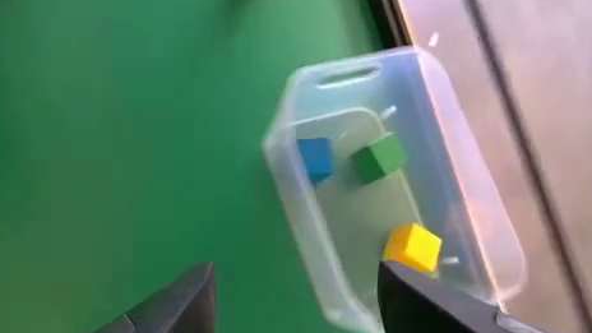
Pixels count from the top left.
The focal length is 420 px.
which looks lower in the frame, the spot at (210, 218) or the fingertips The fingertips.
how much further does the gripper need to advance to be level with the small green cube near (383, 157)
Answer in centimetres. 24 centimetres.
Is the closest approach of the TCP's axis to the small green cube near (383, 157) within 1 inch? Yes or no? No.
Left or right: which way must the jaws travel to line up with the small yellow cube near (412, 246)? Right.
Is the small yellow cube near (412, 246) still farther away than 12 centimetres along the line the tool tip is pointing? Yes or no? Yes.
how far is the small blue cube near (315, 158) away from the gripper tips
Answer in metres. 0.22 metres.
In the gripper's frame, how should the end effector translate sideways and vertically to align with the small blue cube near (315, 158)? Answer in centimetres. Right by 3 centimetres; down by 2 centimetres.
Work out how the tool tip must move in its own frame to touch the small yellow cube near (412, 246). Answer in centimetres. Right by 11 centimetres; down by 9 centimetres; forward by 20 centimetres.
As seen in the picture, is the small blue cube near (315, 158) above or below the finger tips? Above.
